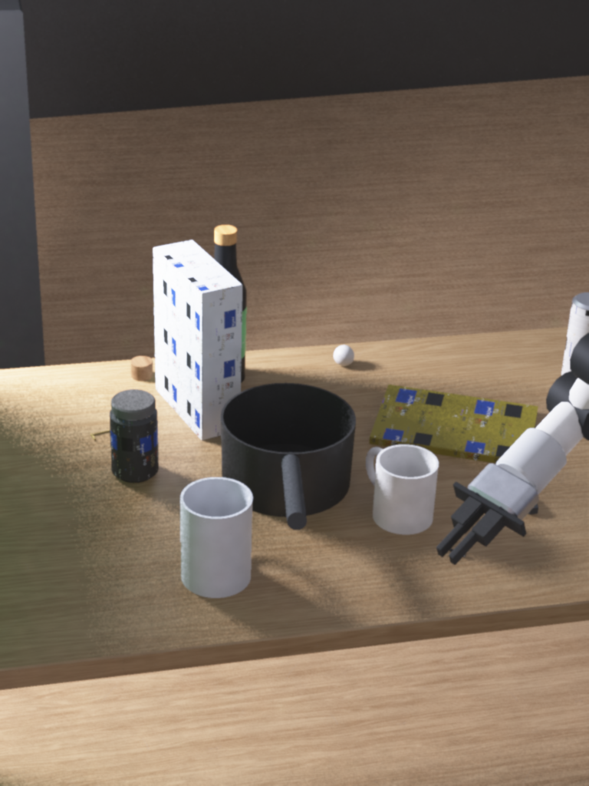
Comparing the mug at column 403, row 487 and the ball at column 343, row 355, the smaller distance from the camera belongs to the mug.
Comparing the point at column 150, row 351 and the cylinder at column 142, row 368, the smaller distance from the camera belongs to the cylinder at column 142, row 368.
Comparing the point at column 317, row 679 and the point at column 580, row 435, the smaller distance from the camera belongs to the point at column 580, row 435.
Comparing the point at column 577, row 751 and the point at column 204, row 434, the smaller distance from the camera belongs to the point at column 204, row 434.
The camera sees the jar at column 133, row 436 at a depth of 1.79 m.
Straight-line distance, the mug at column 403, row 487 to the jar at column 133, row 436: 0.34 m.
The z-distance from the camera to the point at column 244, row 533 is 1.61 m.
